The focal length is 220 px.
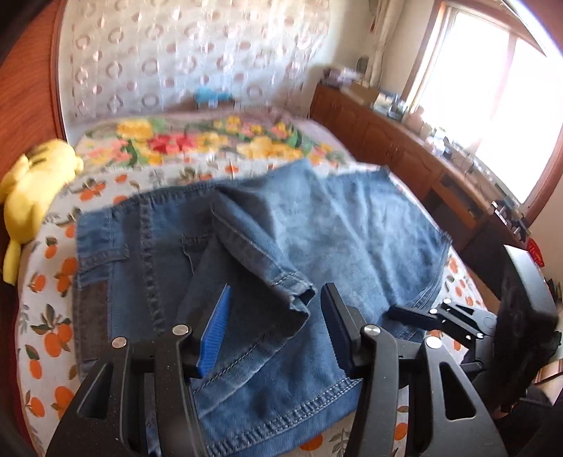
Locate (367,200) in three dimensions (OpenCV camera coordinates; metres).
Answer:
(0.151, -0.061, 0.335)

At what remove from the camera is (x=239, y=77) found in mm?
1515

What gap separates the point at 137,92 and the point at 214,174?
178.1 centimetres

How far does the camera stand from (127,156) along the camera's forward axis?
0.65 meters

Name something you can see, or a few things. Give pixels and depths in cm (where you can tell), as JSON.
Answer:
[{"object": "orange-print sheet", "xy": [46, 316]}, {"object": "wooden cabinet", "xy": [404, 154], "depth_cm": 123.8}, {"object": "yellow plush toy", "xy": [31, 190]}, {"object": "floral blanket", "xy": [197, 140], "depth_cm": 86.4}, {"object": "raised leg hem", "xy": [291, 291]}]

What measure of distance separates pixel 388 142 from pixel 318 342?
1.62m

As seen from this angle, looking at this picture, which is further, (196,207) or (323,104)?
(323,104)

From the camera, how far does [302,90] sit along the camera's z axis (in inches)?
70.71

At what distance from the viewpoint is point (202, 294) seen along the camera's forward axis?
0.471 ft

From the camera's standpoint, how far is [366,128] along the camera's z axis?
147.0 cm

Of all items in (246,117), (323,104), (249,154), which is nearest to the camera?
(249,154)

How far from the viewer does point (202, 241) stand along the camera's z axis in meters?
0.18

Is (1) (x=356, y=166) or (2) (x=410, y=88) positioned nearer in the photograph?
(1) (x=356, y=166)

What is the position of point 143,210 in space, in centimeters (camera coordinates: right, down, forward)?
(-12.8, -2.5, 17.8)

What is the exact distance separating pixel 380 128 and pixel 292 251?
5.352 ft

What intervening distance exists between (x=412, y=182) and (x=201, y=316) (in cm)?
154.9

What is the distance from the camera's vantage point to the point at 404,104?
1.37m

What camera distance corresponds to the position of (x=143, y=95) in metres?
1.26
